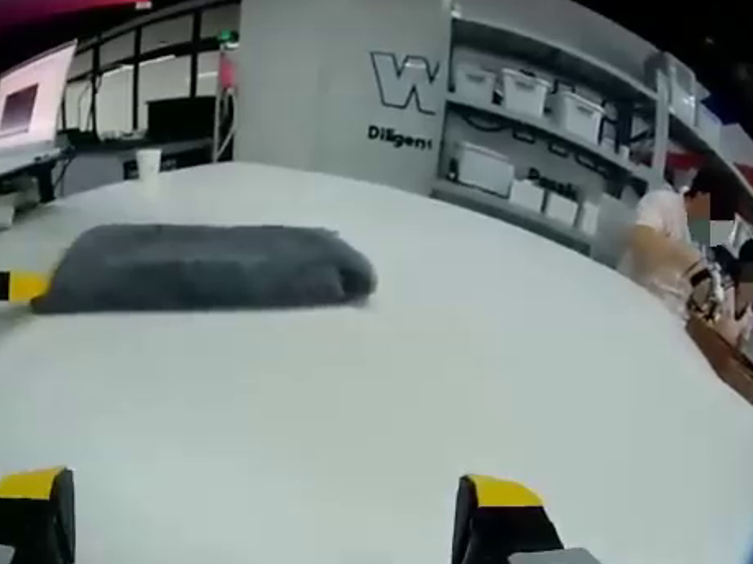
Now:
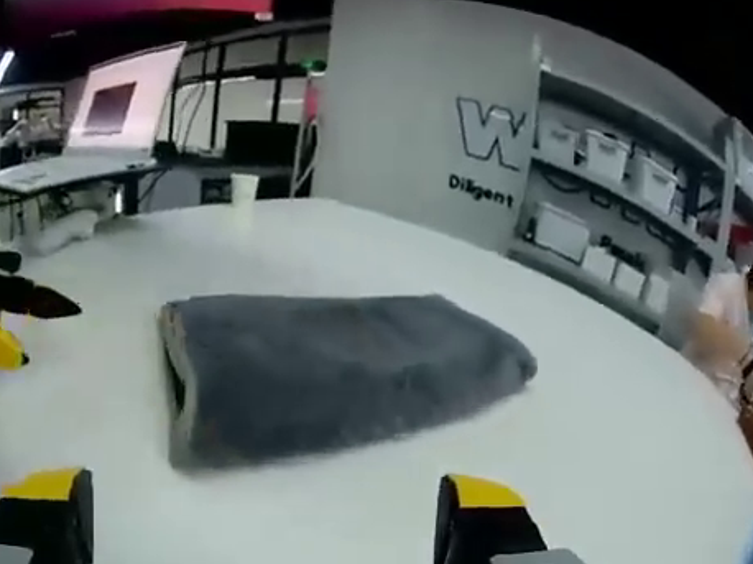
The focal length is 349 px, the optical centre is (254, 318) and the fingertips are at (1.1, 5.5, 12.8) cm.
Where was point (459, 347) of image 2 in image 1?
[282, 254]
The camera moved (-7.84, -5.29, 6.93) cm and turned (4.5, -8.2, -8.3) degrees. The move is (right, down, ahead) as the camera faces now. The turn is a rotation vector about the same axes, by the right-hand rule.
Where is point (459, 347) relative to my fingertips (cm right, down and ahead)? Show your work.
In image 1: (282, 254)
Lens distortion: too large to triangulate
Depth by eye ≈ 29.7 cm
Right of the camera ≈ 20.0 cm
Down from the camera ≈ 2.8 cm
Offset = (right, down, depth) - fingertips = (20.0, 2.8, 29.7) - (1.1, 5.5, 12.8) = (18.9, -2.7, 16.9) cm
If I closed now, would that point be between the fingertips? no
